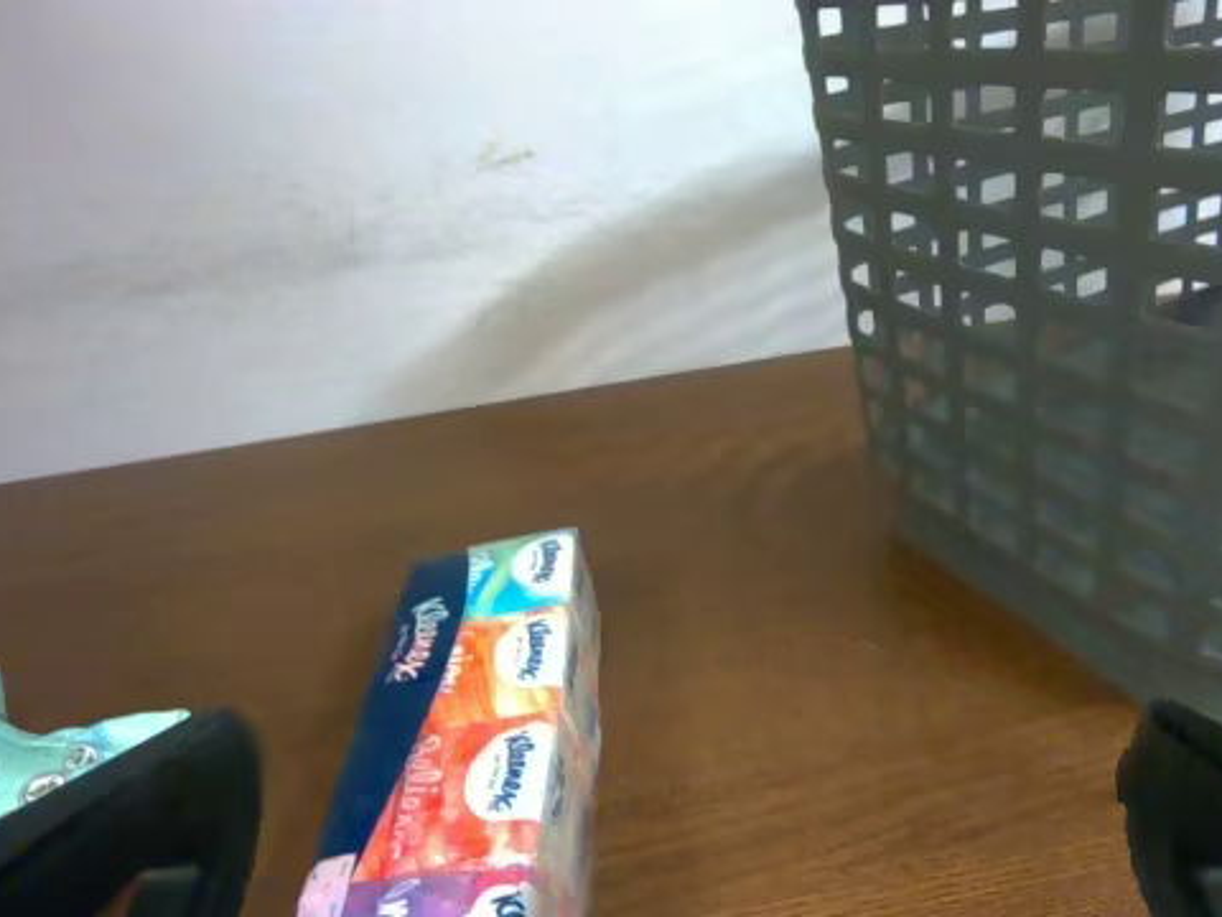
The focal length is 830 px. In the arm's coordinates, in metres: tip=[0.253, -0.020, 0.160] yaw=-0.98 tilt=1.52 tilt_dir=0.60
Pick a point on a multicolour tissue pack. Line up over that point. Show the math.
Multicolour tissue pack: at (456, 826)
Going straight down, the gripper lands: below the picture
Gap right in the picture ≈ -0.087 m
Gap up in the picture ≈ 0.085 m
Picture right, in the arm's axes = (cos(yaw), sin(yaw)) = (cos(-0.98), sin(-0.98)) = (0.557, -0.830)
Picture up, in the arm's axes = (-sin(yaw), cos(yaw)) = (0.830, 0.557)
Move = gap right × picture right + gap up × picture up = -0.087 × (0.557, -0.830) + 0.085 × (0.830, 0.557) = (0.022, 0.120) m
Target = tip + move = (0.253, -0.020) + (0.022, 0.120) = (0.275, 0.100) m
Length of the move = √(0.022² + 0.120²) = 0.122 m
Lined up already (within 0.02 m)? 0.122 ≥ 0.02, so no
